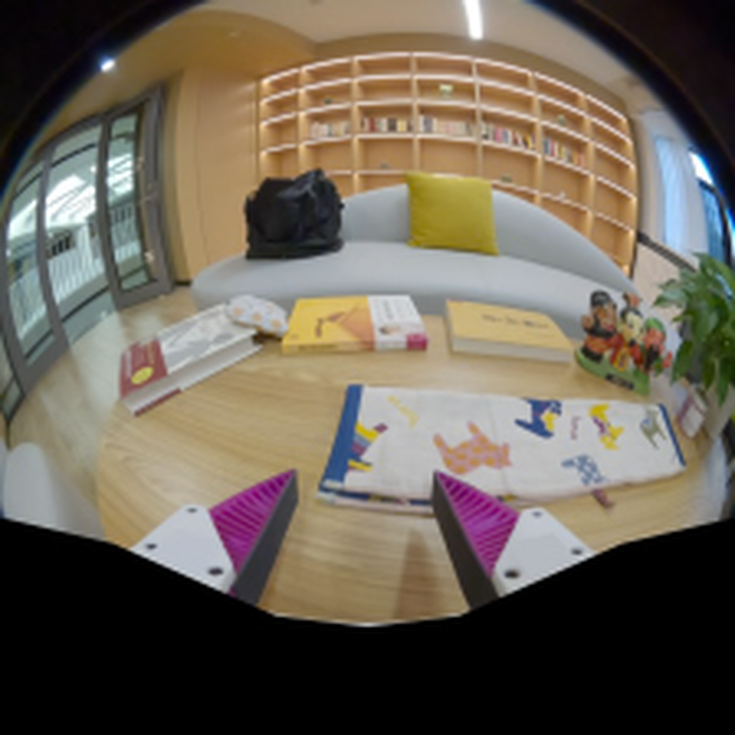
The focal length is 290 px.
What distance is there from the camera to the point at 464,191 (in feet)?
3.36

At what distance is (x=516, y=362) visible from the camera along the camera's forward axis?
1.218ft

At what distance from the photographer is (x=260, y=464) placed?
0.24 m

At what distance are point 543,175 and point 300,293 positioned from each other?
102.09 inches

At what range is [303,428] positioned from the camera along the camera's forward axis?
0.28m

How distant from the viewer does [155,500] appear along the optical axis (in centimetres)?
19.1

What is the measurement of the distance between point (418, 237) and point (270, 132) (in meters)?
2.38

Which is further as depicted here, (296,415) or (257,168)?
(257,168)

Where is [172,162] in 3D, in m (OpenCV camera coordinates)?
(-1.511, -1.576, 1.331)

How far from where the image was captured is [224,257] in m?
2.25

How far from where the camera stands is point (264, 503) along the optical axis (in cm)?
11.3

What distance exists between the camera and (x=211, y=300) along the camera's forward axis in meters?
0.82

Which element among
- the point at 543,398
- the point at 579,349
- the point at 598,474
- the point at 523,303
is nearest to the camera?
the point at 598,474

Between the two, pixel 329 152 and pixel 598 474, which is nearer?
pixel 598 474

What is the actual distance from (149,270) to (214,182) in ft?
3.24

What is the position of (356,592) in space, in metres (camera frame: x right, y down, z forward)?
(-0.008, 0.156, 0.151)

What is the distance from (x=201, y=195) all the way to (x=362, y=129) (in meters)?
1.56

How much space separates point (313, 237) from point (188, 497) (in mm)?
952

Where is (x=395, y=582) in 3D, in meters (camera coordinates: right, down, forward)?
(0.019, 0.151, 0.158)

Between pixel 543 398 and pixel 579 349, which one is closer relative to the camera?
pixel 543 398

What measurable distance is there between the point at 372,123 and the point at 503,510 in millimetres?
2979

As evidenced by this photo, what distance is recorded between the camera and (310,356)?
383 mm

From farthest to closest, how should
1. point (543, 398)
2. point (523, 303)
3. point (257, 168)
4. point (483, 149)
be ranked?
point (257, 168)
point (483, 149)
point (523, 303)
point (543, 398)
